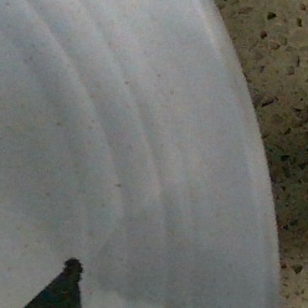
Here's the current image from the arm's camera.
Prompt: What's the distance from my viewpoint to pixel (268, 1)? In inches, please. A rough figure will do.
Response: 4 in

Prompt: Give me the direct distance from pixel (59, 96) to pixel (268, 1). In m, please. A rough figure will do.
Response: 0.05 m

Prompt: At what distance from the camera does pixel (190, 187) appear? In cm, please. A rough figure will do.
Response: 9 cm

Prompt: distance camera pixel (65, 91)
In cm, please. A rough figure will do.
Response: 11 cm

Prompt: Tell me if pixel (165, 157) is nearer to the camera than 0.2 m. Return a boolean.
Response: true

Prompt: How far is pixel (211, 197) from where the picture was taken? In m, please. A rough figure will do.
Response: 0.09 m

